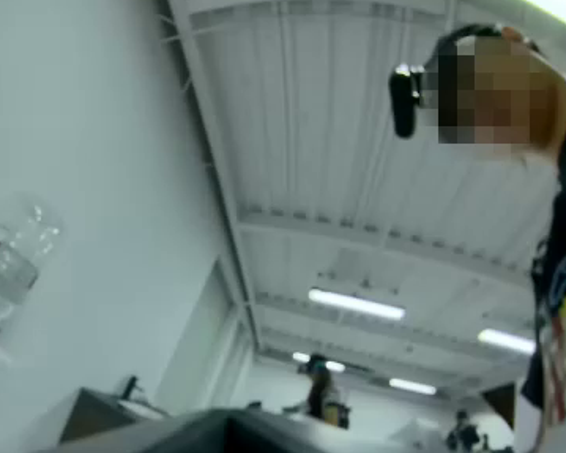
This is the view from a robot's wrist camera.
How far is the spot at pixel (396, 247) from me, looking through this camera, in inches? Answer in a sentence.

The spot at pixel (396, 247) sits 87.8 inches from the camera.

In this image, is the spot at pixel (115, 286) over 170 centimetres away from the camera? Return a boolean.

False

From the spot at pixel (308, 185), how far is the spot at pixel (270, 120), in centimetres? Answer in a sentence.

The straight-line distance between the spot at pixel (308, 185) and the spot at pixel (270, 120) is 63.2 centimetres.

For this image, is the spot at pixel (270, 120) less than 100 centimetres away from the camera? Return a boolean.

False

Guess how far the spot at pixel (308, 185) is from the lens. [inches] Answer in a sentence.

The camera sees the spot at pixel (308, 185) at a depth of 84.7 inches.

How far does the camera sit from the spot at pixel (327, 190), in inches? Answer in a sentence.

The camera is separated from the spot at pixel (327, 190) by 84.0 inches.

